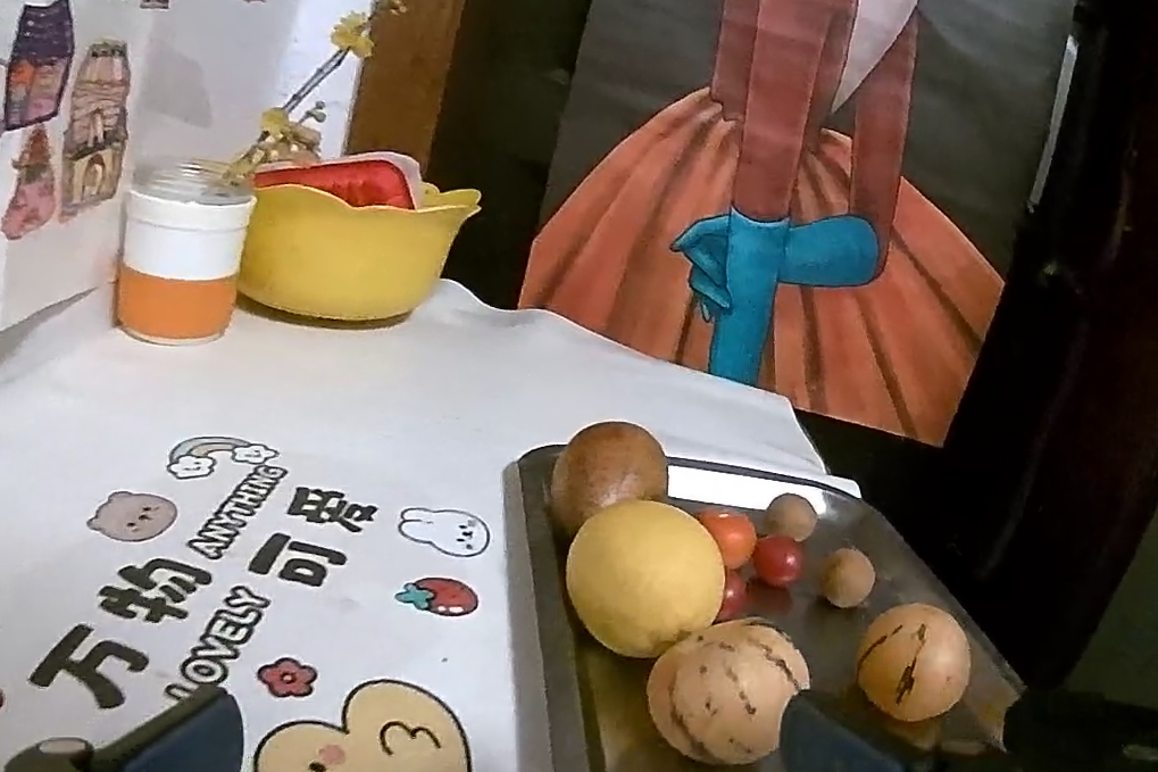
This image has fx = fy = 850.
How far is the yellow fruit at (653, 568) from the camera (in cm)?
30.4
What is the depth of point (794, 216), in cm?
91.5
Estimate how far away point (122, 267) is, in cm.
47.7
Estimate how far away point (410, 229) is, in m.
0.55
